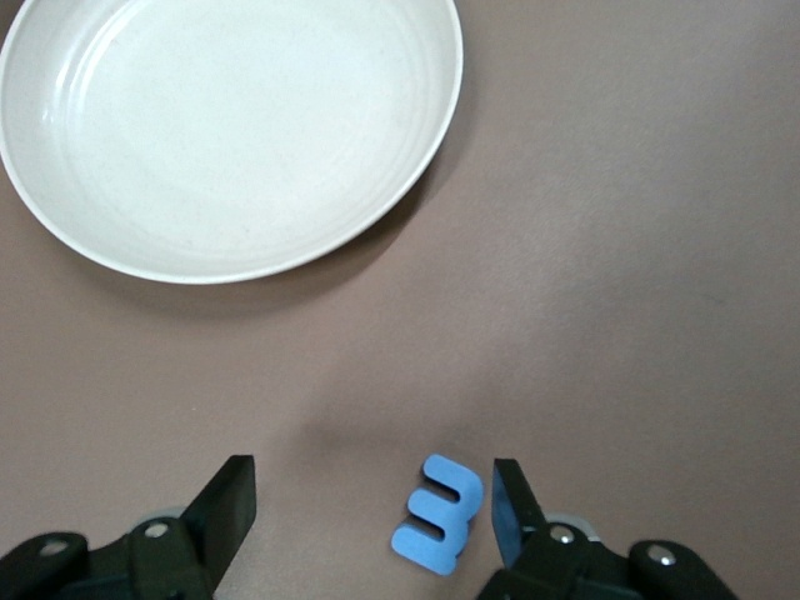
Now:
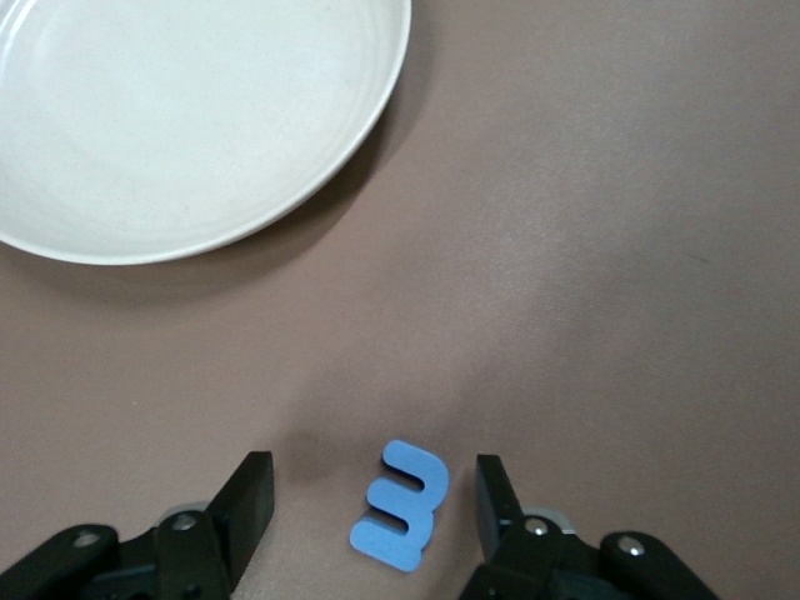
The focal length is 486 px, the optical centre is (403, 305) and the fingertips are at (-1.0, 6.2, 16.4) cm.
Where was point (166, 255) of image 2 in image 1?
[227, 278]
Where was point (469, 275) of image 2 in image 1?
[490, 295]
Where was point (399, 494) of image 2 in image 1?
[437, 504]
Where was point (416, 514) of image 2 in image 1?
[453, 523]
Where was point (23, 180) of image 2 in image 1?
[98, 199]
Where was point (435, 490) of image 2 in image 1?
[470, 502]
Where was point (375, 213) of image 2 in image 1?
[421, 243]
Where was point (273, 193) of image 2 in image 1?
[327, 221]
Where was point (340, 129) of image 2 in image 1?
[391, 165]
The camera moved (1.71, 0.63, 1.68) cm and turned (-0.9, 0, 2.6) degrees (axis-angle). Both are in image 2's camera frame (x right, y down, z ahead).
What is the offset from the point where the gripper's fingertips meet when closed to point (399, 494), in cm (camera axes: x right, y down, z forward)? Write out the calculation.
Match in image 1: (437, 504)
Lens distortion: small
Without the rotation = (437, 504) rotated by (0.9, 0, -2.6) degrees = (446, 493)
Disparity in x = 446 − 399 = 47 px
Pixels from centre = 446 − 403 = 43 px
Depth = (focal length × move right − pixels from centre × move ahead) ÷ disparity = (486 × 1.71 − 43 × 1.68) ÷ 47 = (831.06 − 72.24) ÷ 47 = 758.82 ÷ 47 = 16.1 cm
Right of the camera = (x − centre x) × depth ÷ focal length = (399 − 403) × 16.1 ÷ 486 = -0.1 cm
Down from the camera = (y − centre y) × depth ÷ focal length = (494 − 305) × 16.1 ÷ 486 = 6.3 cm
From the fingertips = (right, down, depth) − fingertips = (-0.1, 6.3, 16.1) − (-1.0, 6.2, 16.4) = (0.9, 0.1, -0.3) cm
Is that point where the fingertips would close? yes
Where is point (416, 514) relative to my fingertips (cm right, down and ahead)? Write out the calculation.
Match in image 1: (453, 523)
Lens distortion: small
Without the rotation = (453, 523) rotated by (0.9, 0, -2.6) degrees = (462, 511)
Disparity in x = 462 − 416 = 46 px
Pixels from centre = 462 − 403 = 59 px
Depth = (focal length × move right − pixels from centre × move ahead) ÷ disparity = (486 × 1.71 − 59 × 1.68) ÷ 46 = (831.06 − 99.12) ÷ 46 = 731.94 ÷ 46 = 15.9 cm
Right of the camera = (x − centre x) × depth ÷ focal length = (416 − 403) × 15.9 ÷ 486 = 0.4 cm
Down from the camera = (y − centre y) × depth ÷ focal length = (514 − 305) × 15.9 ÷ 486 = 6.8 cm
From the fingertips = (right, down, depth) − fingertips = (0.4, 6.8, 15.9) − (-1.0, 6.2, 16.4) = (1.4, 0.6, -0.5) cm
Is that point where the fingertips would close? yes
